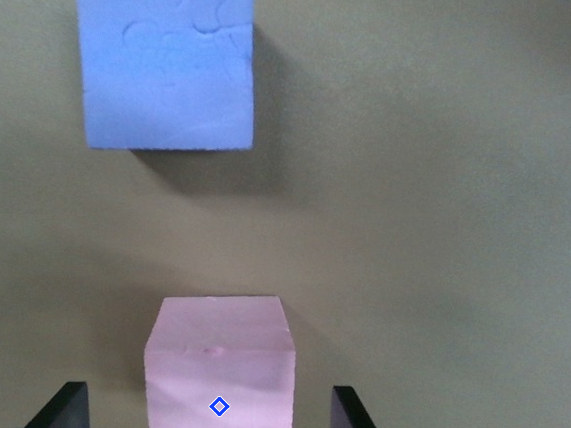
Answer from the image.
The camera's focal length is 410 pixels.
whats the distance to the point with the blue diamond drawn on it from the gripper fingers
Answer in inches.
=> 0.2 inches
